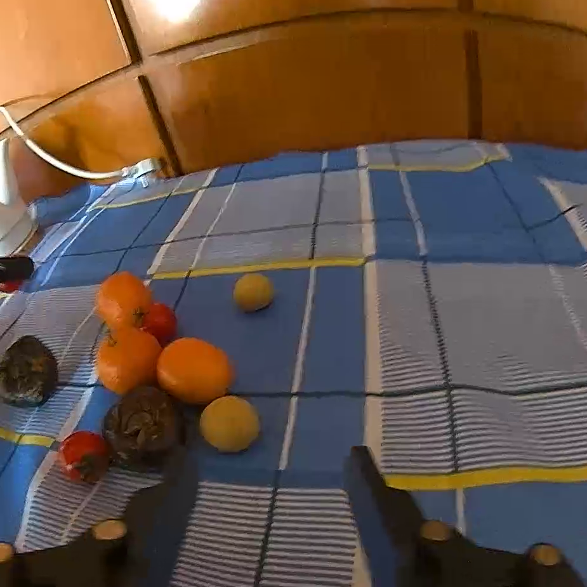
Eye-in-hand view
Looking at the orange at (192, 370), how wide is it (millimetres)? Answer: 39 mm
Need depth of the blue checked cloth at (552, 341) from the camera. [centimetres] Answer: 17.7 cm
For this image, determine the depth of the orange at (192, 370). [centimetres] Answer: 18.8 cm
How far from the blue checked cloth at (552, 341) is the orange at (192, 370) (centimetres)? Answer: 19.6 cm
